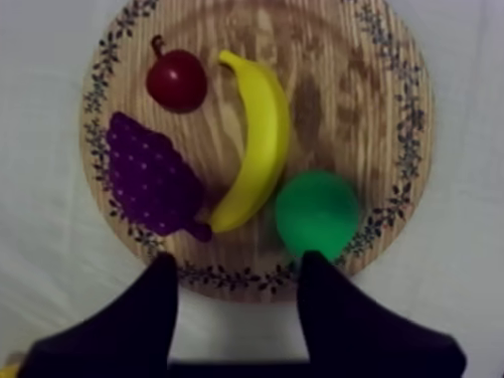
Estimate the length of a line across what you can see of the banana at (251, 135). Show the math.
Physical size ~ 13.1 cm
Endpoints: (247, 220), (256, 63)
Size in the image = sqrt((256 - 247)**2 + (220 - 63)**2) = 157 px
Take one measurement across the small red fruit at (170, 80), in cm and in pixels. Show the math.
Physical size ~ 4.8 cm
Endpoints: (158, 102), (188, 52)
Size in the image = sqrt((188 - 158)**2 + (102 - 52)**2) = 58 px
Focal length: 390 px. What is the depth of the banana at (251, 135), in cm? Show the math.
Depth = focal length * physical size / size in the image = 390 * 13.1 / 157 = 32.5 cm
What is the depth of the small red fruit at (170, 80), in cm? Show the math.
Depth = focal length * physical size / size in the image = 390 * 4.8 / 58 = 32.3 cm
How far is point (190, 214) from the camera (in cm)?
32.4
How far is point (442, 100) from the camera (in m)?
0.300
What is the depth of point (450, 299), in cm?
32.5
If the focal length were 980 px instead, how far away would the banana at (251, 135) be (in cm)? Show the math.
Depth = focal length * physical size / size in the image = 980 * 13.1 / 157 = 81.8 cm
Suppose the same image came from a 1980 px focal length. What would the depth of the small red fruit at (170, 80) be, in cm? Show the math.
Depth = focal length * physical size / size in the image = 1980 * 4.8 / 58 = 163.9 cm
